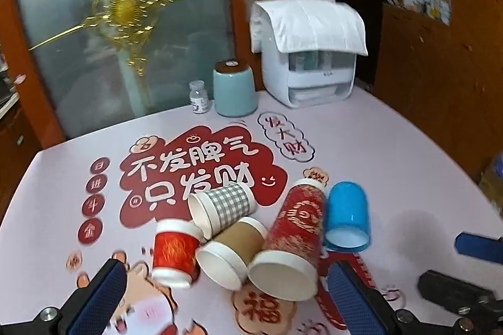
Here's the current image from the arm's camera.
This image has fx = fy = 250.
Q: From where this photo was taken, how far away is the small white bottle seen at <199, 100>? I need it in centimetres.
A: ~65.4 centimetres
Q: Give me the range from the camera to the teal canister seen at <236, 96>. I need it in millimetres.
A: ~602 millimetres
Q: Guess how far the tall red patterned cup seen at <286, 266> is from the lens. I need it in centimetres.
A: ~25.9 centimetres
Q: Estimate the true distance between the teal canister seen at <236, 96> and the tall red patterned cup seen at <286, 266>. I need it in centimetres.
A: ~47.2 centimetres
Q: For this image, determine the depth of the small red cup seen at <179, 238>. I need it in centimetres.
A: ~32.3 centimetres
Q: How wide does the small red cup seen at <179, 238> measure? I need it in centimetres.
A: ~5.6 centimetres
